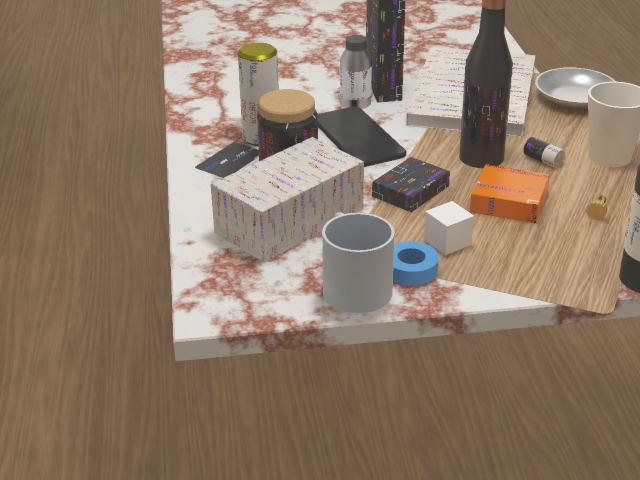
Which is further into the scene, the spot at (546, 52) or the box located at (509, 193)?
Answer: the spot at (546, 52)
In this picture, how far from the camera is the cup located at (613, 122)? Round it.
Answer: 1.4 m
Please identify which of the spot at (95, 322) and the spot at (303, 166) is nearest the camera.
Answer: the spot at (303, 166)
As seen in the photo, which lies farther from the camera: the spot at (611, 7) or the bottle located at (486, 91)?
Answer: the spot at (611, 7)
